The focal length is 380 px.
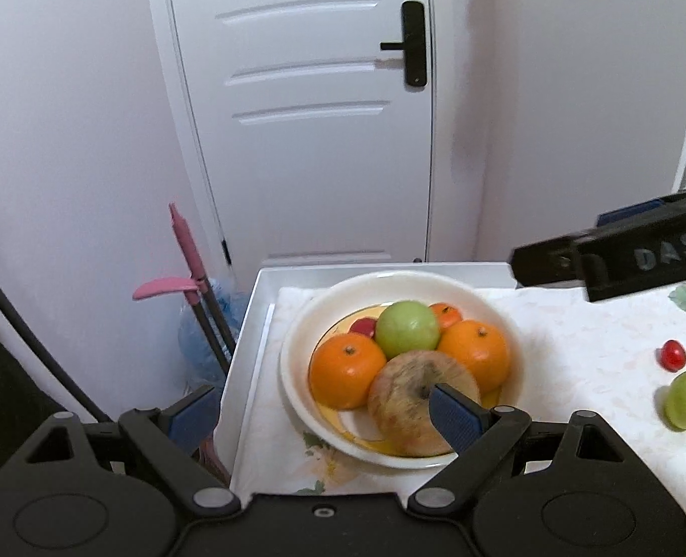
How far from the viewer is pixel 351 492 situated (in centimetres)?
22.4

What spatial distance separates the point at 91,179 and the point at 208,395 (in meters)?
0.784

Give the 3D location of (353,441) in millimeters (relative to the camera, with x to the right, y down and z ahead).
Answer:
(8, 115, 248)

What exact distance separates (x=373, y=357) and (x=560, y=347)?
19.6 centimetres

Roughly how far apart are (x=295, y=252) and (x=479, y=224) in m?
0.687

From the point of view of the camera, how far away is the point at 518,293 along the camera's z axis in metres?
0.371

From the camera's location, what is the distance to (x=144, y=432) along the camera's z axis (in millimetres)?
76

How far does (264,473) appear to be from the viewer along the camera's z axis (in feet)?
0.756

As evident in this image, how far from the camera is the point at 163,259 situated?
1.009m

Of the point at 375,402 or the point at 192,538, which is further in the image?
the point at 375,402

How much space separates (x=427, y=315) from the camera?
28.1 cm

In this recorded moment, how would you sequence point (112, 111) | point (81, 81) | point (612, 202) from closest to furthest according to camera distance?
1. point (612, 202)
2. point (81, 81)
3. point (112, 111)

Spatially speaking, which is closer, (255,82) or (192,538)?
(192,538)

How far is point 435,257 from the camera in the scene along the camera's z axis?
4.606ft

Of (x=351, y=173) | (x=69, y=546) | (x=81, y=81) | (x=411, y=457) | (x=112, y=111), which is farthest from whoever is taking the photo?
(x=351, y=173)

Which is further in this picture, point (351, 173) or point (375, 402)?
point (351, 173)

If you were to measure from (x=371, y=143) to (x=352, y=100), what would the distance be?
0.501 feet

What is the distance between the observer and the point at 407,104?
105.1 cm

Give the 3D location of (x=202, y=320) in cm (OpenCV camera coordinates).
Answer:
(-21.5, 6.3, 54.5)

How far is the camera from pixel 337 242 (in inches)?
53.76

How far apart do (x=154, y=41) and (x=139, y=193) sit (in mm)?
501

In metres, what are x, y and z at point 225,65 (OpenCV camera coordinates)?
(-0.346, -0.658, 0.968)

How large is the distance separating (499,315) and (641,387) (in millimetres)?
172
